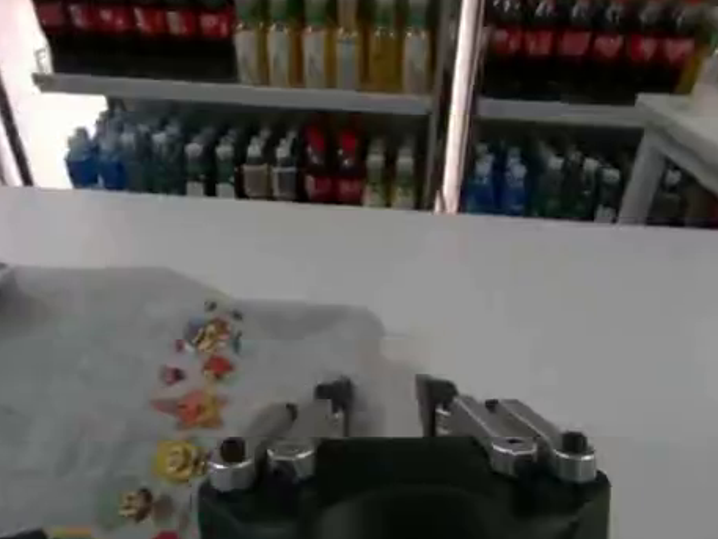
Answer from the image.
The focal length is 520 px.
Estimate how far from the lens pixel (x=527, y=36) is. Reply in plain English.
I'd say 107.8 cm.
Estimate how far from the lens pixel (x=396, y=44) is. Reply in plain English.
I'd say 110.7 cm.
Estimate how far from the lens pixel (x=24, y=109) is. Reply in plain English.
I'd say 190.6 cm.
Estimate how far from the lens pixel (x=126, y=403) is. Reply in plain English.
I'd say 25.3 cm.
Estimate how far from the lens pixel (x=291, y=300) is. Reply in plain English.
I'd say 34.0 cm.
